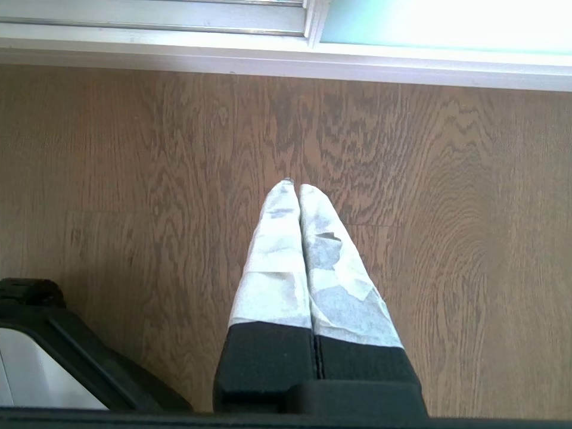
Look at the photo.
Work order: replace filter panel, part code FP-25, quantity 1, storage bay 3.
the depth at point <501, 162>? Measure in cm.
59.3 centimeters.
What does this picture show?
A black gripper with two fingers wrapped in pale tape points across a brown wood-grain surface toward a white frame with a frosted-looking panel.
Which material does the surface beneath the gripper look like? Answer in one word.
Wood
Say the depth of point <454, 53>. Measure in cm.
52.8 centimeters.
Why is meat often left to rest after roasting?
Resting lets the juices redistribute, so less liquid runs out when the meat is cut.
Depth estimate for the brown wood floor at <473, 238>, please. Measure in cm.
59.0 centimeters.
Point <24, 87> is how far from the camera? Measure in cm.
55.8 centimeters.
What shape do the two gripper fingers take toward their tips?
They taper to narrow, rounded points.
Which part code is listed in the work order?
FP-25
